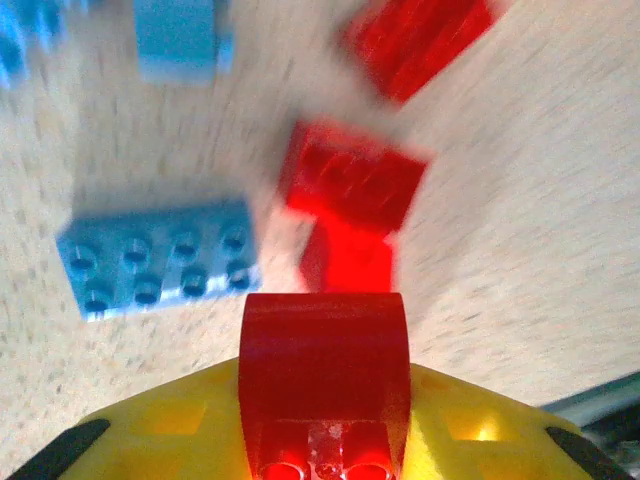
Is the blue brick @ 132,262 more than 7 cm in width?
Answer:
no
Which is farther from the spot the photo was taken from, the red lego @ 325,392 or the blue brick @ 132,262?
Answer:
blue brick
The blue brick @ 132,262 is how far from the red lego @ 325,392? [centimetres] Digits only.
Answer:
9.0
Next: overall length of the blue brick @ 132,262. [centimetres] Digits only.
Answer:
6.0
